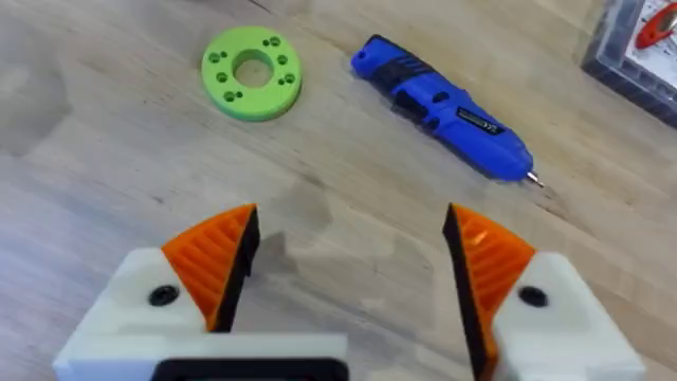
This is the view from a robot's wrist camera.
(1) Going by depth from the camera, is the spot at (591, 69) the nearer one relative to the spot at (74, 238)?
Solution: no
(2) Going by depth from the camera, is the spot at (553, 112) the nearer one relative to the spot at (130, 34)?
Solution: no
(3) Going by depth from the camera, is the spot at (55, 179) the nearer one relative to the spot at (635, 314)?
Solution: yes
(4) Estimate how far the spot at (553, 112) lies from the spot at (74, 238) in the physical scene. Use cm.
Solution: approx. 49.4 cm
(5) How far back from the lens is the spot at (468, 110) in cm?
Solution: approx. 36.7 cm
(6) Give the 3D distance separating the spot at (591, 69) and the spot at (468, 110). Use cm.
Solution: approx. 19.9 cm
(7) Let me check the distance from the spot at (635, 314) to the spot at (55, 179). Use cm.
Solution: approx. 58.5 cm
